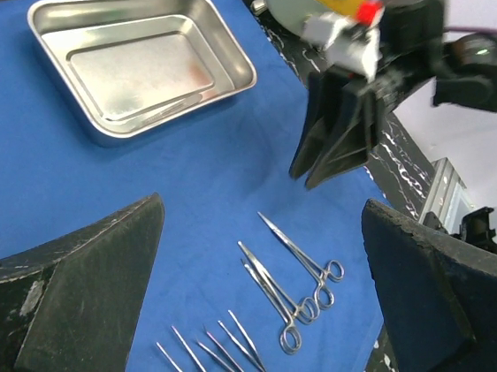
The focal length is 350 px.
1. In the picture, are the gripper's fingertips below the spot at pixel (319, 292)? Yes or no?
no
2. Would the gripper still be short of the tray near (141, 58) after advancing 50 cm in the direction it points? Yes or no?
no
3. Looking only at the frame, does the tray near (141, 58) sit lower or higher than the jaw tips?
higher
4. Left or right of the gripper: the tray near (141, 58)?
left
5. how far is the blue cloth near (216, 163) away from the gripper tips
~29.1 cm
